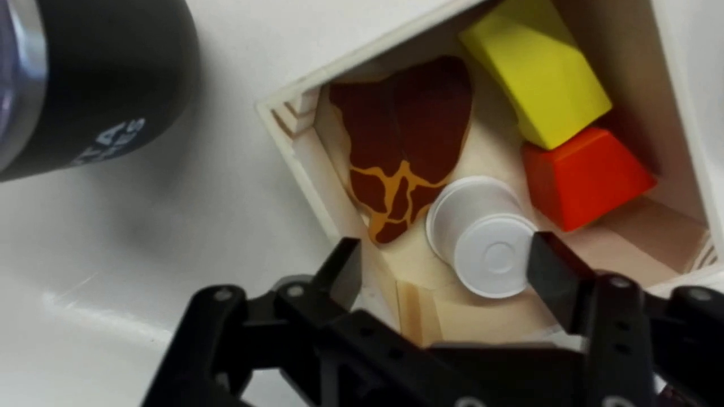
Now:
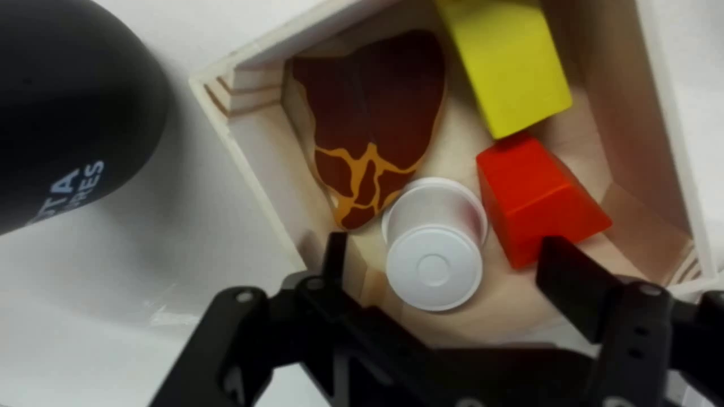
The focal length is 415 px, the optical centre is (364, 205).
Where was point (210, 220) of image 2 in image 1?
[210, 202]
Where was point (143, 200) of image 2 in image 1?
[140, 171]
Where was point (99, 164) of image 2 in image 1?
[141, 121]
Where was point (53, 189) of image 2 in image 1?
[99, 138]
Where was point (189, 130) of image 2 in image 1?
[209, 108]
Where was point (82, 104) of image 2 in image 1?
[143, 58]
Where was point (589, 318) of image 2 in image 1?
on the gripper
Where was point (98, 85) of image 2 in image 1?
[157, 43]
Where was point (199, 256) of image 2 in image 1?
[189, 237]
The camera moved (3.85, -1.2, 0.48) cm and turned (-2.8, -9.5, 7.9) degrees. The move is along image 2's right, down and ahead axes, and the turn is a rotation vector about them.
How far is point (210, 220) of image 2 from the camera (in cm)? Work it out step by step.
Match in image 1: (210, 202)
Lens distortion: small
With the camera's turn undone = (210, 202) rotated by (2.8, 9.5, -7.9) degrees = (284, 198)
Shift in x = 284 − 210 = 74 px
Pixels from centre = 284 − 364 = -80 px
Depth = (focal length × move right − pixels from centre × move ahead) / shift = (415 × 3.85 − (-80) × 0.48) / 74 = (1597.75 − (-38.4)) / 74 = 1636.15 / 74 = 22.1 cm
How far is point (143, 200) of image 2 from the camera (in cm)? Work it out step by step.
Match in image 1: (140, 171)
Lens distortion: small
With the camera's turn undone = (140, 171) rotated by (2.8, 9.5, -7.9) degrees = (218, 178)
Shift in x = 218 − 143 = 75 px
Pixels from centre = 218 − 364 = -146 px
Depth = (focal length × move right − pixels from centre × move ahead) / shift = (415 × 3.85 − (-146) × 0.48) / 75 = (1597.75 − (-70.08)) / 75 = 1667.83 / 75 = 22.2 cm
